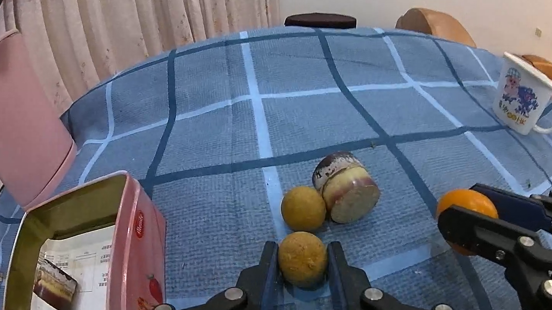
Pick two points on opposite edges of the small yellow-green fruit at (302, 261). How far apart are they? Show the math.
Actual size ≈ 2.8 cm
Endpoints: (302, 231), (302, 287)
Apparent size = 287 − 231 = 56 px
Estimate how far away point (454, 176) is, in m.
0.168
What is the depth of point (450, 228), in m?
0.099
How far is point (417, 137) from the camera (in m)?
0.202
